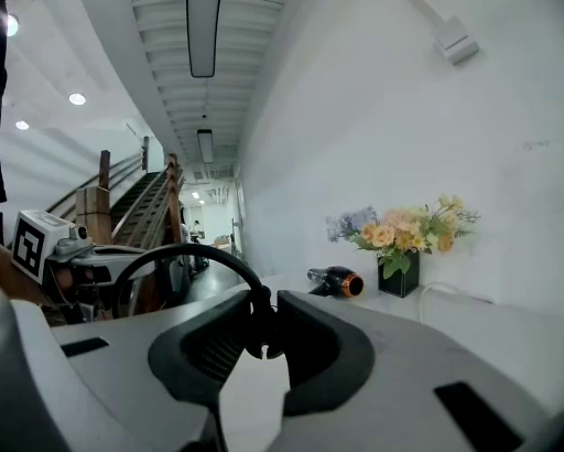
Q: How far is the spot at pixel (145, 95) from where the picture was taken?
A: 1.195 meters.
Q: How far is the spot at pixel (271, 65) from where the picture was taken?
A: 1.121 meters.
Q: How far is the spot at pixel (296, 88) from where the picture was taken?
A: 0.875 meters.
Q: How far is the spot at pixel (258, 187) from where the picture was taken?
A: 2.131 meters.
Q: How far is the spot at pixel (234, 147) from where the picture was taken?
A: 3.354 meters.
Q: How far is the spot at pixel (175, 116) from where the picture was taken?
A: 1.926 meters.
